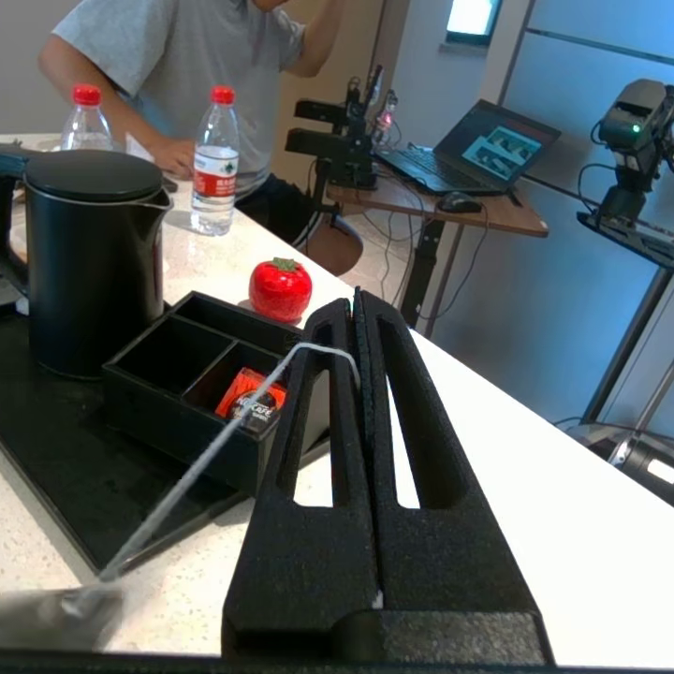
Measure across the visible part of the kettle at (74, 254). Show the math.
Physical span ≈ 21.3 cm
Opposite edges: (70, 376), (79, 150)
Span in pixels = √((79 − 70)² + (376 − 150)²) = 226 px
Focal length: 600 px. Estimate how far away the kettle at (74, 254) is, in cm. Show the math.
Depth = focal length × physical span ÷ span in pixels = 600 × 21.3 ÷ 226 = 56.5 cm
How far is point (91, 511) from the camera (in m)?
0.45
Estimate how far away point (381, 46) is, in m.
2.90
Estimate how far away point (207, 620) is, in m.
0.40
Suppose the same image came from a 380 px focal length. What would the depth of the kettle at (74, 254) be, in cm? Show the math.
Depth = focal length × physical span ÷ span in pixels = 380 × 21.3 ÷ 226 = 35.8 cm
